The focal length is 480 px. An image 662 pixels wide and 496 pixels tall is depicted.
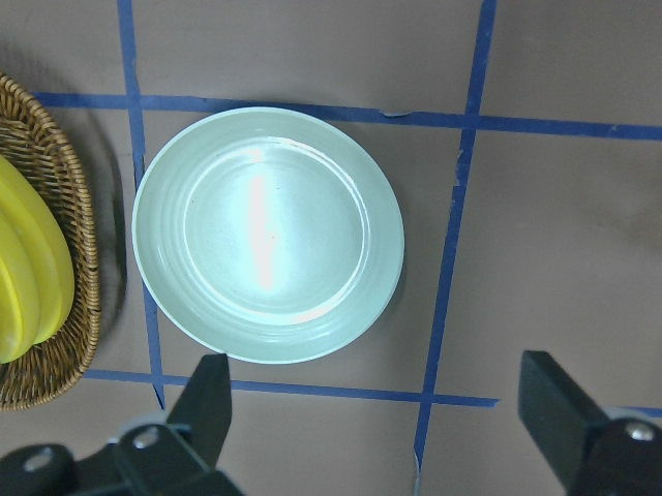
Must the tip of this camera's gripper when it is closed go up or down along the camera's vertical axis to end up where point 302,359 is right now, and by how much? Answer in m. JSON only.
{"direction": "down", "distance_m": 0.050}

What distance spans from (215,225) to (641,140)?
1.026 ft

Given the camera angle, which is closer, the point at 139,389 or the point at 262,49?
the point at 262,49

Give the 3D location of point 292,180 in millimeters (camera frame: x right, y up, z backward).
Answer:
(-34, 48, -352)

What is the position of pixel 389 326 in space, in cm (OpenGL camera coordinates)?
(4.1, -6.6, -39.9)

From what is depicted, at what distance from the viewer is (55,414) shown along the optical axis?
446mm

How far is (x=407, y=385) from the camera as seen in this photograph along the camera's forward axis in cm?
41.9

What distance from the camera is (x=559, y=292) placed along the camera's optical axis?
0.383m

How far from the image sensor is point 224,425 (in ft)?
0.450

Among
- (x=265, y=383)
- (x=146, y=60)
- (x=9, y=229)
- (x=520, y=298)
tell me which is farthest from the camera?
(x=265, y=383)

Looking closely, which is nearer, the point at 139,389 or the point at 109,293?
the point at 109,293

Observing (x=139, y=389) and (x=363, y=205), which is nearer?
(x=363, y=205)

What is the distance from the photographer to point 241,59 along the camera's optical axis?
0.329 metres

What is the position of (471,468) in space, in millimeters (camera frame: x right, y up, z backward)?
(123, -208, -451)

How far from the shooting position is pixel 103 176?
362 mm

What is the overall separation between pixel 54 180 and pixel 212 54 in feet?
0.496

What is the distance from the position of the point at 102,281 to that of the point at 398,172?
0.831 feet

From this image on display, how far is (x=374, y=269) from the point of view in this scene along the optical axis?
14.35 inches

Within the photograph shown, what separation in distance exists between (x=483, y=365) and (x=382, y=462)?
0.137 metres

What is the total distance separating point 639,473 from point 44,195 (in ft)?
1.307

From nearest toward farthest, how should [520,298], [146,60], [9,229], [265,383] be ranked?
[9,229] → [146,60] → [520,298] → [265,383]

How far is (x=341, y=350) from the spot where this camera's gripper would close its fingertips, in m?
0.255

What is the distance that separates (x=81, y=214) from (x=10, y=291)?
66 mm

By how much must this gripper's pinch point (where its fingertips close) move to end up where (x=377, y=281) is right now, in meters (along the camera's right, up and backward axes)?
(0.017, 0.012, -0.206)

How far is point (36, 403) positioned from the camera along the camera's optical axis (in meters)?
0.392

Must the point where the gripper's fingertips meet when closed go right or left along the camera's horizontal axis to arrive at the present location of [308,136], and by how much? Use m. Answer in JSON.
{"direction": "left", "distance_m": 0.032}

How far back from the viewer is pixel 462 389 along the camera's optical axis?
0.419 metres
